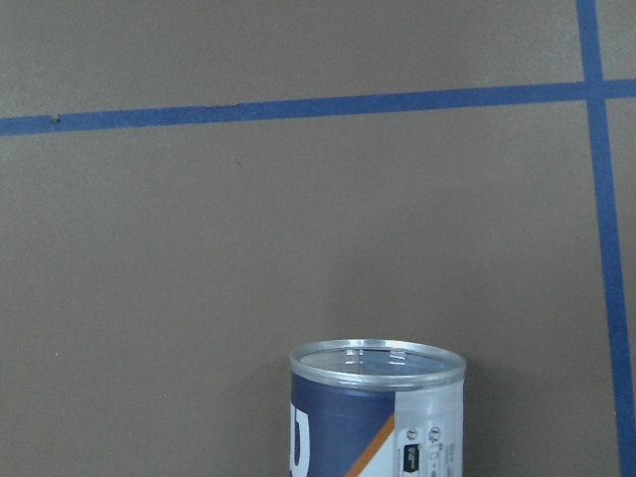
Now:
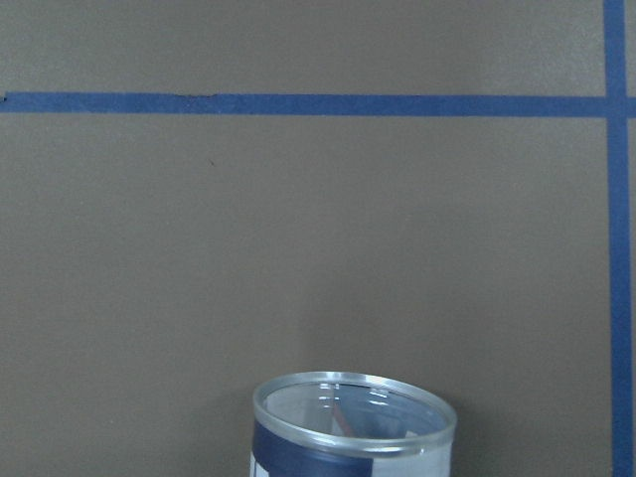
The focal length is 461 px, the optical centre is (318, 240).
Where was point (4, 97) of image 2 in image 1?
[57, 119]
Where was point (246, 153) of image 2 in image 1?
[269, 153]
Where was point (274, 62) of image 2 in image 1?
[288, 72]
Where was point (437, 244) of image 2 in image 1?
[442, 222]
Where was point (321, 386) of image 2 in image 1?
[347, 352]
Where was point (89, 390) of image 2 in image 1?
[144, 368]
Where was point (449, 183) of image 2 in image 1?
[449, 167]
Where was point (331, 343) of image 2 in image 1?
[354, 315]
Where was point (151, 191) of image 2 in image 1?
[188, 191]
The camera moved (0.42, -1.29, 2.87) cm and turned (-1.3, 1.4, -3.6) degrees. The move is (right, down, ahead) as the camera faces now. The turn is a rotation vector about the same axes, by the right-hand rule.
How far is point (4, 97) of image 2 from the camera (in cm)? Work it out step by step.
Same point in image 1: (57, 119)
Lens distortion: small
With the camera's turn undone = (57, 119) rotated by (1.3, -1.4, 3.6) degrees = (49, 89)
Disparity in x = 49 - 4 = 45 px
Pixels from centre = 49 - 318 = -269 px
Depth = (focal length * move right - pixels from centre * move ahead) / disparity = (461 * 0.42 - (-269) * 2.87) / 45 = (193.62 - (-772.03)) / 45 = 965.65 / 45 = 21.5 cm
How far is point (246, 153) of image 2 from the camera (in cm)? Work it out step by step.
Same point in image 1: (269, 153)
Lens distortion: small
With the camera's turn undone = (269, 153) rotated by (1.3, -1.4, 3.6) degrees = (263, 139)
Disparity in x = 263 - 246 = 17 px
Pixels from centre = 263 - 318 = -55 px
Depth = (focal length * move right - pixels from centre * move ahead) / disparity = (461 * 0.42 - (-55) * 2.87) / 17 = (193.62 - (-157.85)) / 17 = 351.47 / 17 = 20.7 cm
